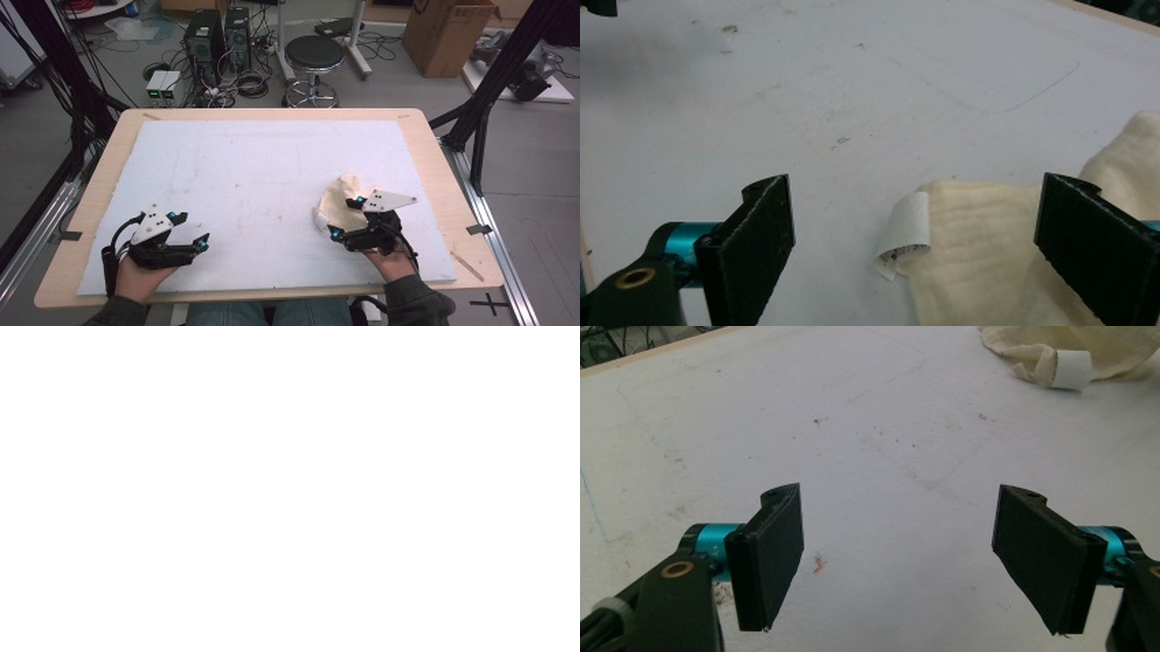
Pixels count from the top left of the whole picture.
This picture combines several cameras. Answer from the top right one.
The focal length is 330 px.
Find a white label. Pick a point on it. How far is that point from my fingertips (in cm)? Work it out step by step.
Where the fingertips would meet: at (905, 199), depth: about 11.2 cm
White label: at (905, 233), depth: about 16.2 cm
Ahead = object depth - fingertip depth = 16.2 - 11.2 = 5.0 cm
Right of the fingertips: about 0.4 cm
Down from the fingertips: about 1.9 cm
Distance = sqrt(ahead^2 + right^2 + down^2) = sqrt(5.0^2 + 0.4^2 + 1.9^2) = 5.4 cm
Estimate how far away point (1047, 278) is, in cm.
11.5
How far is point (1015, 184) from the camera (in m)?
0.206
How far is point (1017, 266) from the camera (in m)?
0.169
